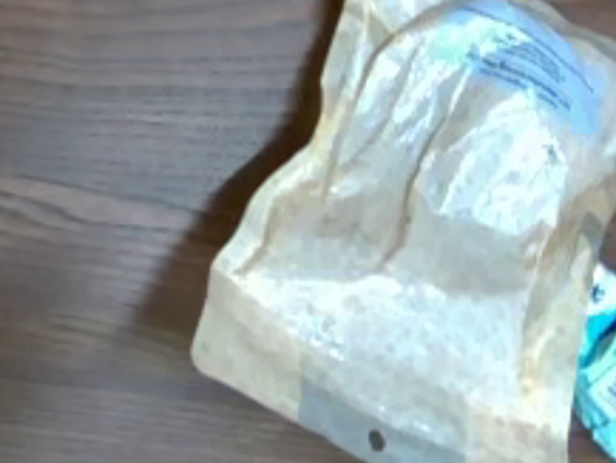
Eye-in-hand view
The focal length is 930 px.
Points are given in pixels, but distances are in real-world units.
Between the point at x=52, y=21 and the point at x=344, y=424, the distance is 19.1 centimetres.
The camera's distance to the point at x=344, y=424 comes out to 33.7 centimetres.
The distance between the lens and the point at x=452, y=333 is 35.8 centimetres.
